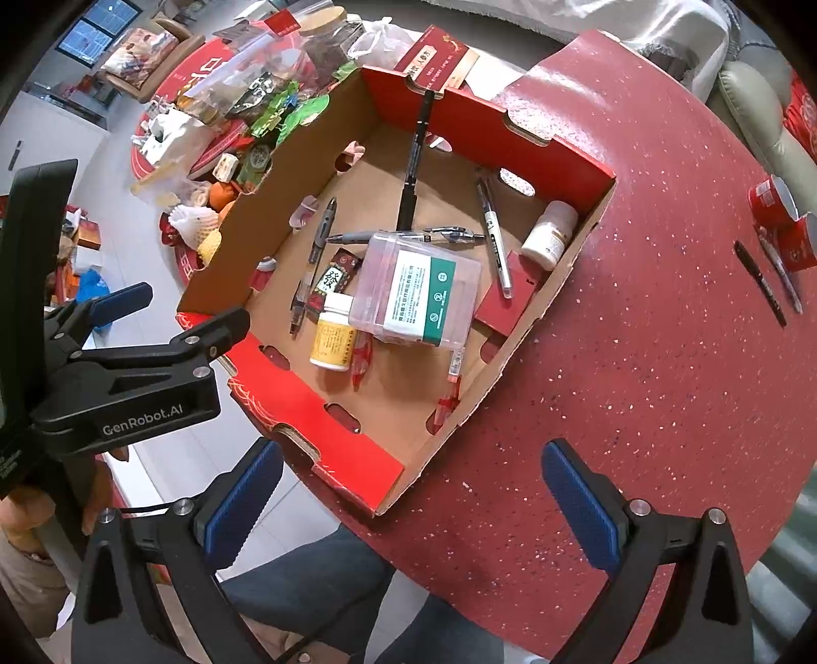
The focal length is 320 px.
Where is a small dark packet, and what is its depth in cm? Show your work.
Location: (338, 273)
Edges: (312, 315), (351, 253)
Size in the image = √((351 − 312)² + (315 − 253)²) = 73 px
True size ≈ 6.9 cm
Depth = focal length × true size / size in the image = 320 × 6.9 / 73 = 30.2 cm
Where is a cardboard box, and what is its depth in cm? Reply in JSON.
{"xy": [373, 459], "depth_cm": 25.5}
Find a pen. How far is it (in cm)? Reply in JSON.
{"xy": [491, 222], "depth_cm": 25.0}
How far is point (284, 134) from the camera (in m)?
0.417
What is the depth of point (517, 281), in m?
0.250
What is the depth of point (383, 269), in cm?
19.9
